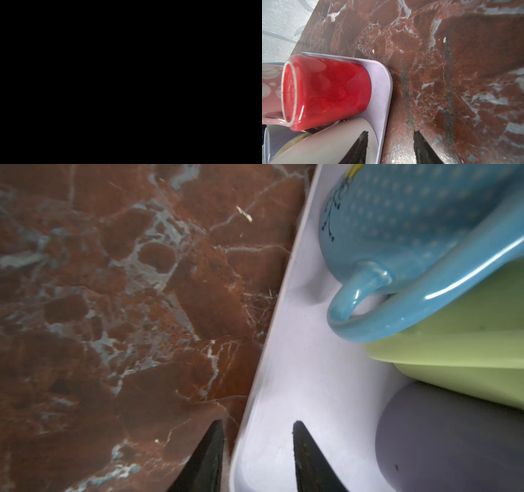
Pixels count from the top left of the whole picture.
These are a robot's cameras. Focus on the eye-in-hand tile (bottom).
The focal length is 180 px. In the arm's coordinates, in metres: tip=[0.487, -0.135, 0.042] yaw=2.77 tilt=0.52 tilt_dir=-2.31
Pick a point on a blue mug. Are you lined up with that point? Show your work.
Blue mug: pixel (410, 220)
Where the gripper would land: (251, 412)
Offset right in the image ≈ 0.058 m
Offset up in the image ≈ 0.093 m
Image right, in the arm's axes = (cos(yaw), sin(yaw)) = (cos(2.77), sin(2.77)) = (-0.932, 0.363)
Image up, in the arm's axes = (-sin(yaw), cos(yaw)) = (-0.363, -0.932)
Move = offset right × image right + offset up × image up = 0.058 × (-0.932, 0.363) + 0.093 × (-0.363, -0.932) = (-0.088, -0.066) m
New position = tip + move = (0.487, -0.135) + (-0.088, -0.066) = (0.399, -0.201) m
Length of the move = √((-0.088)² + (-0.066)²) = 0.110 m
Lined up (within 0.02 m)? 0.110 ≥ 0.02, so no
